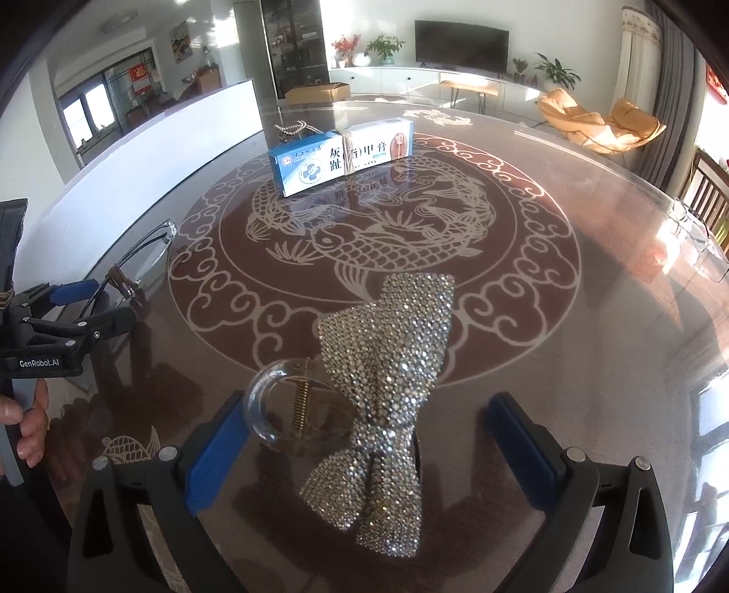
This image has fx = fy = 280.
[INFO] the surface at (192, 336)–the surface at (327, 283) distance: 9.0 cm.
[INFO] 3D distance between the surface at (484, 318) and the surface at (409, 91): 290.1 cm.
[INFO] the surface at (327, 283) distance from lens: 16.1 cm.
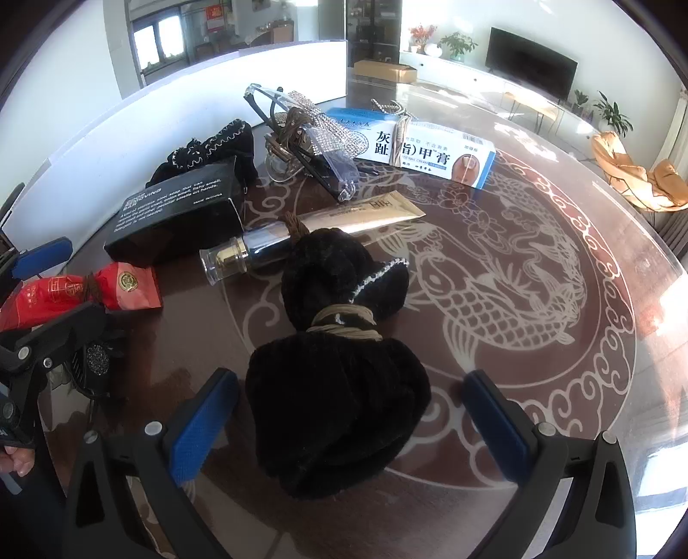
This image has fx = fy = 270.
[INFO] the surface at (173, 365)–the surface at (231, 180) distance: 11.3 cm.
[INFO] 3D distance between the surface at (189, 234) and the surface at (404, 216): 13.6 cm.
[INFO] the surface at (404, 216) distance from lens: 16.1 cm.
